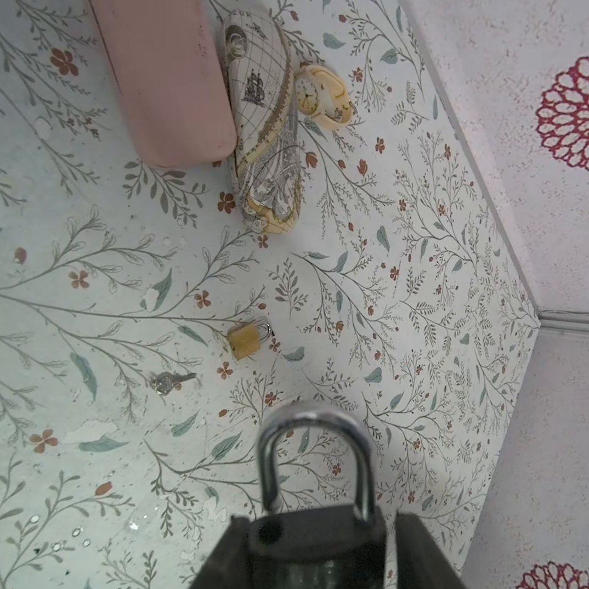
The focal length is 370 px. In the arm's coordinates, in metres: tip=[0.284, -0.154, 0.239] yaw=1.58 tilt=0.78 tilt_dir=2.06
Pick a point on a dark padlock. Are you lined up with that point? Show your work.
Dark padlock: pixel (318, 551)
Going straight down, the gripper lands at: (326, 538)
Gap right in the picture: about -0.006 m
Gap up in the picture: about 0.002 m
Picture right, in the arm's axes = (cos(yaw), sin(yaw)) = (cos(1.58), sin(1.58)) = (-0.009, 1.000)
Picture up, in the arm's axes = (-sin(yaw), cos(yaw)) = (-1.000, -0.009)
Move = gap right * picture right + gap up * picture up = -0.006 * (-0.009, 1.000) + 0.002 * (-1.000, -0.009) = (-0.002, -0.006) m
Target = tip + move = (0.284, -0.154) + (-0.002, -0.006) = (0.282, -0.160) m
Length of the move = sqrt((-0.002)^2 + (-0.006)^2) = 0.006 m
Lined up (within 0.02 m)? 0.006 < 0.02, so yes
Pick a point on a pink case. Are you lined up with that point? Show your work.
Pink case: pixel (154, 34)
Going straight down, the gripper lands at: (326, 538)
Gap right in the picture: about 0.033 m (as if seen from straight overhead; perspective puts the point's pixel left of the landing spot)
Gap up in the picture: about 0.207 m
Picture right, in the arm's axes = (cos(yaw), sin(yaw)) = (cos(1.58), sin(1.58)) = (-0.009, 1.000)
Picture up, in the arm's axes = (-sin(yaw), cos(yaw)) = (-1.000, -0.009)
Move = gap right * picture right + gap up * picture up = 0.033 * (-0.009, 1.000) + 0.207 * (-1.000, -0.009) = (-0.207, 0.031) m
Target = tip + move = (0.284, -0.154) + (-0.207, 0.031) = (0.077, -0.123) m
Length of the move = sqrt((-0.207)^2 + 0.031^2) = 0.209 m
Lined up (within 0.02 m)? 0.209 >= 0.02, so no
